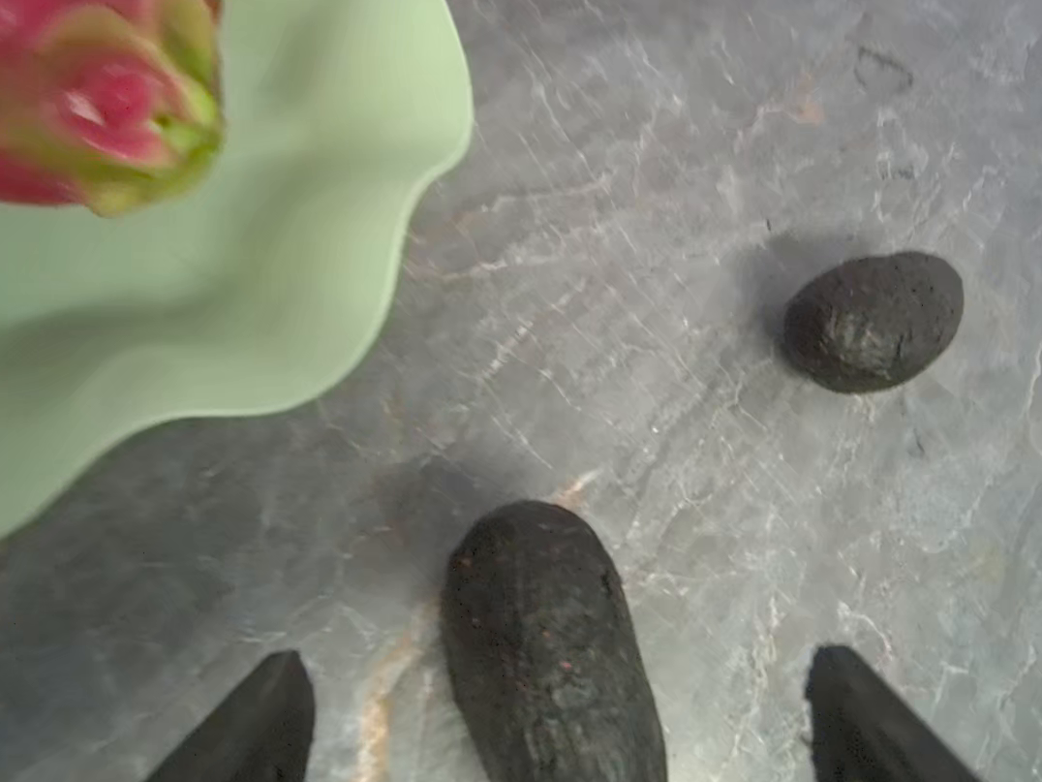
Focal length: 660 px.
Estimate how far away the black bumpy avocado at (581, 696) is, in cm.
17.1
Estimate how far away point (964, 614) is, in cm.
26.9
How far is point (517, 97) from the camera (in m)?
0.271
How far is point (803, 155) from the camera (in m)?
0.324
